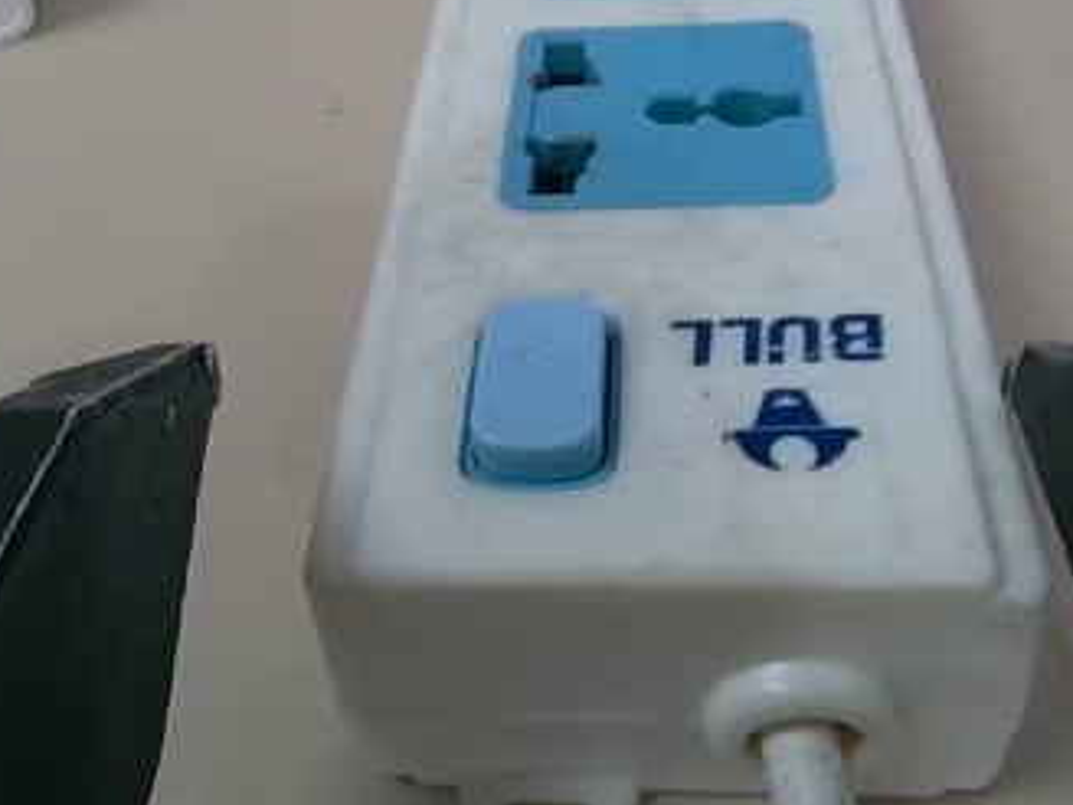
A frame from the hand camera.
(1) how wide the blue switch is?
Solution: About 1.3 cm.
